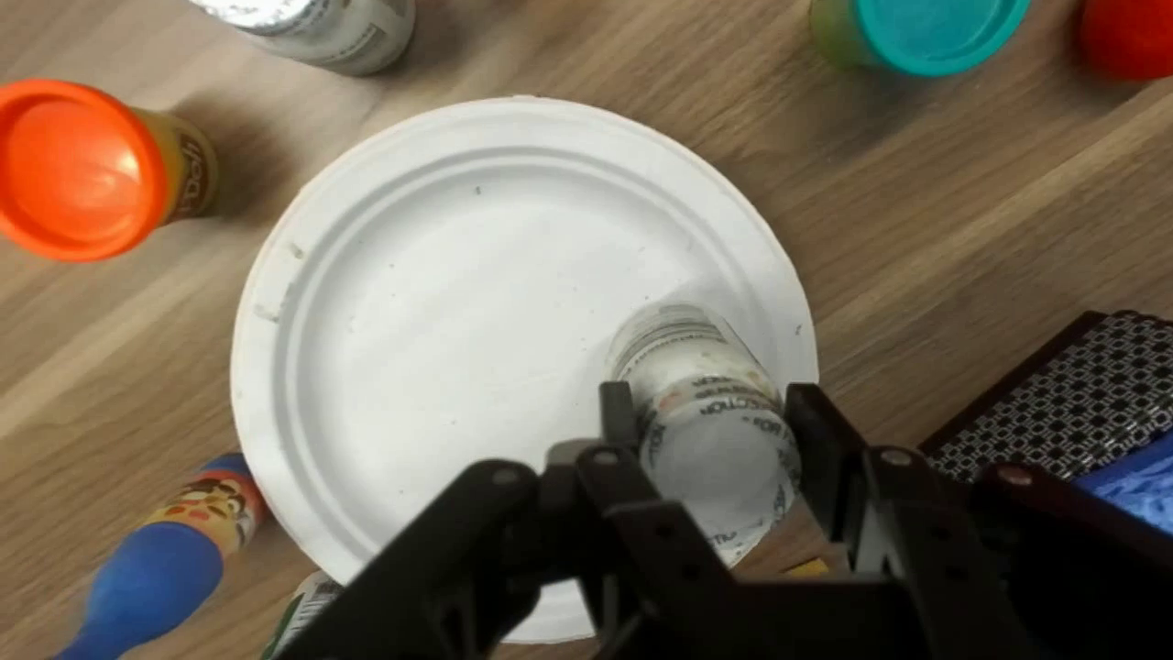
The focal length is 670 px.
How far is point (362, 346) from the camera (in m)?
0.261
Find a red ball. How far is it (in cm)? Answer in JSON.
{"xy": [1125, 33], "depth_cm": 21.8}
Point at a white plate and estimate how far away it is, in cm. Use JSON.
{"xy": [519, 216], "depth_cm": 25.1}
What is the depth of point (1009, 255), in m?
0.266
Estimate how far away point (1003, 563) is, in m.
0.115
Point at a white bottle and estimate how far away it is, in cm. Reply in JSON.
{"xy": [344, 35], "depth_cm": 18.0}
